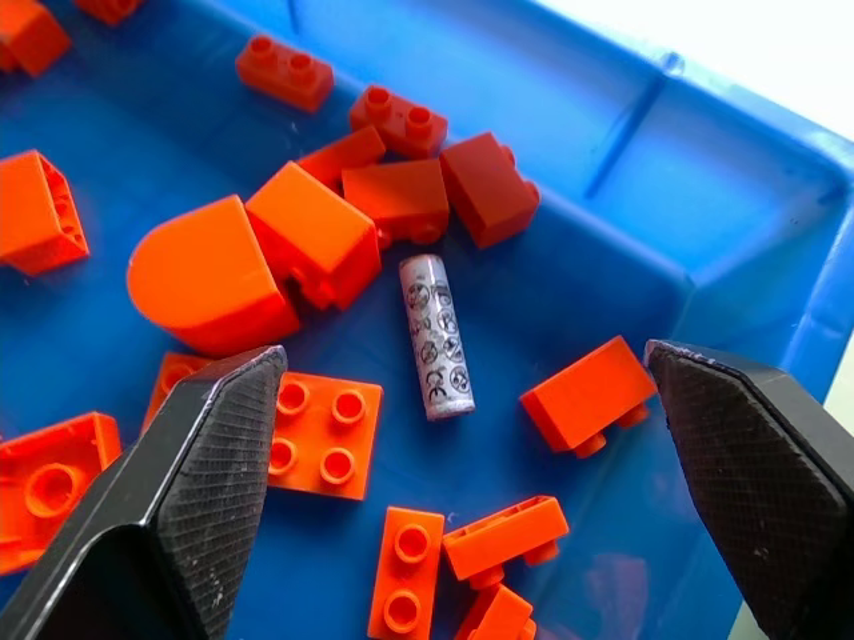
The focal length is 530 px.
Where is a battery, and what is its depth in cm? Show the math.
Position in the image: (438, 336)
Opposite edges: (419, 255), (452, 417)
Apparent span = sqrt((452 - 419)^2 + (417 - 255)^2) = 165 px
True span ≈ 4.9 cm
Distance = focal length * true span / apparent span = 530 * 4.9 / 165 = 15.7 cm
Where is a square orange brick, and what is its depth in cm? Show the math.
Position in the image: (315, 240)
Opposite edges: (252, 197), (368, 281)
Apparent span = sqrt((368 - 252)^2 + (281 - 197)^2) = 143 px
True span ≈ 4.2 cm
Distance = focal length * true span / apparent span = 530 * 4.2 / 143 = 15.6 cm
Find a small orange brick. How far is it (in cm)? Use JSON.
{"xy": [587, 396], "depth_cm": 14.5}
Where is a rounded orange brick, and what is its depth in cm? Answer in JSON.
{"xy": [200, 282], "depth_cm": 13.1}
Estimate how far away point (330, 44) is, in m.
0.197
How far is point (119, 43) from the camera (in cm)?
19.8
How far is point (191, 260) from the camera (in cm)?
13.3
